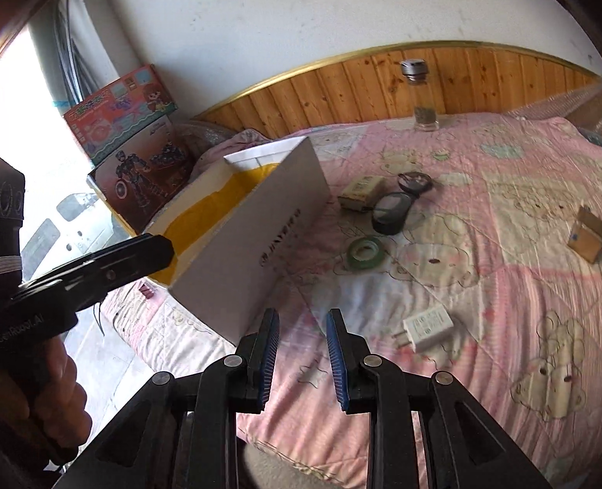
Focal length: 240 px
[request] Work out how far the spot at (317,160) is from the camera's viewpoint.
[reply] It's about 38.3 cm away.
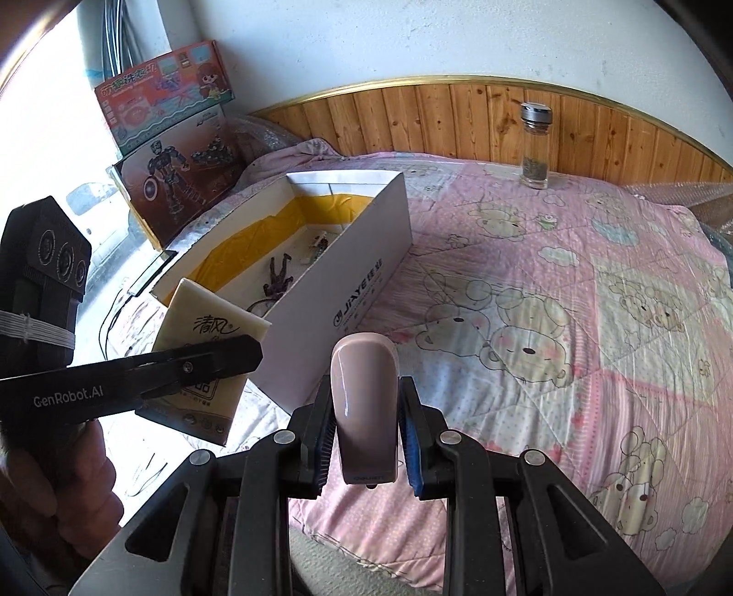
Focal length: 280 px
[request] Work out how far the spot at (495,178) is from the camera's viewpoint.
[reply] It's about 53.5 cm away.
